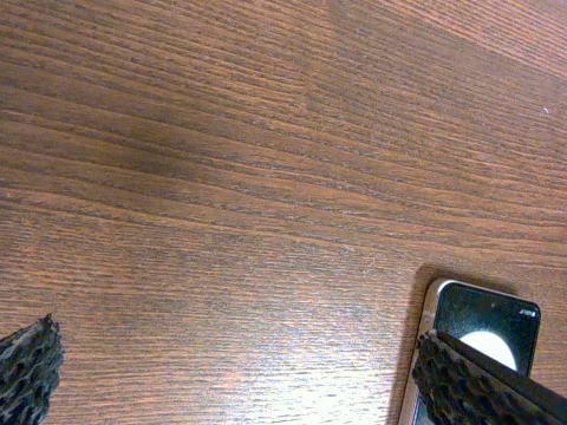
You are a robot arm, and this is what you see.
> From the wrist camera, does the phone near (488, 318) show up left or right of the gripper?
For the phone near (488, 318), it's right.
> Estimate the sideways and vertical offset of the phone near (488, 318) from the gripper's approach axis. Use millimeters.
The gripper should go 116 millimeters right and 52 millimeters down.
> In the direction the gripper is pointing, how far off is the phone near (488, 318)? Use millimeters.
70 millimeters in the pointing direction.
